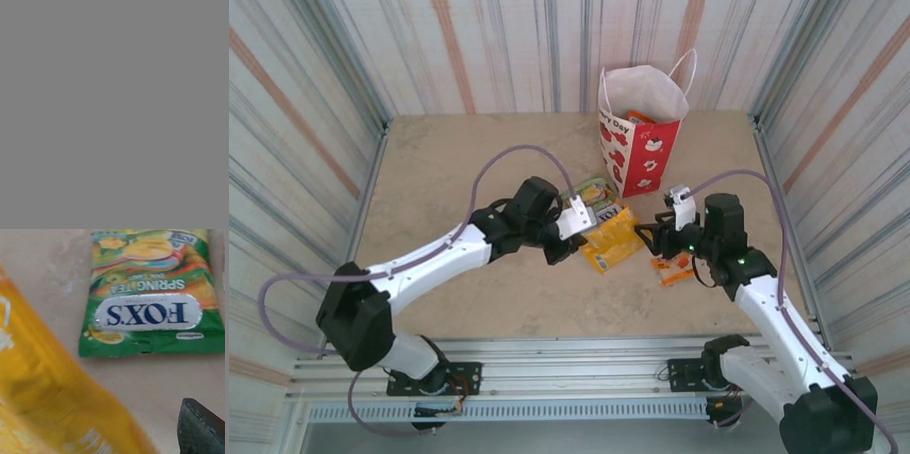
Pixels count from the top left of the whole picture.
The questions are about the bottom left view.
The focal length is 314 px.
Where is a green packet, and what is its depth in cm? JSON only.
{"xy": [154, 289], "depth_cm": 30.2}
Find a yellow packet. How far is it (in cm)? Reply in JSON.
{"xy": [8, 382], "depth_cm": 10.5}
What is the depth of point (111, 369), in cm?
30.0
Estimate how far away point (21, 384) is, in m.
0.105
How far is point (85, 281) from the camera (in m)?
0.368
